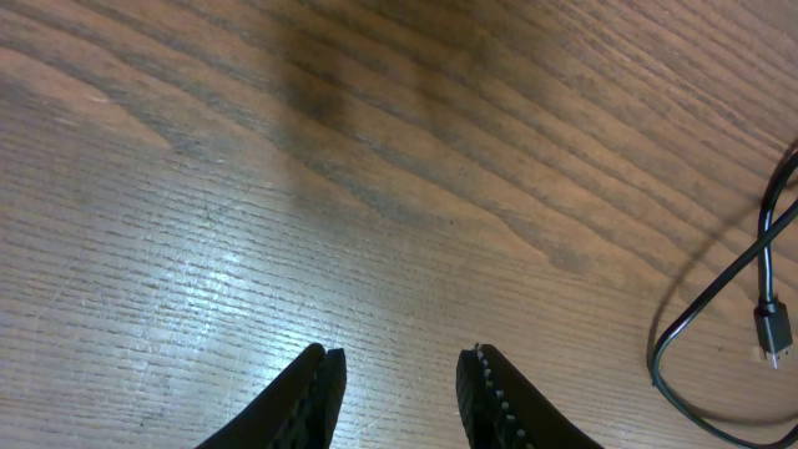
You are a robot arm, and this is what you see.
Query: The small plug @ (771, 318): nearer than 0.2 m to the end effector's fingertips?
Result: no
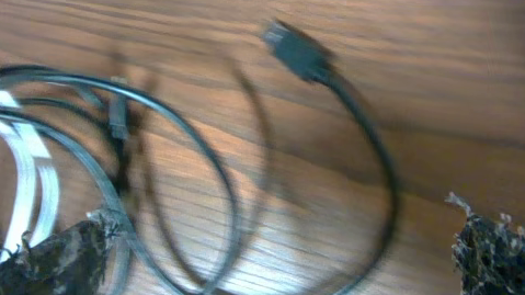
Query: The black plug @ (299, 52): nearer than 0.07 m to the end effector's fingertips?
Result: no
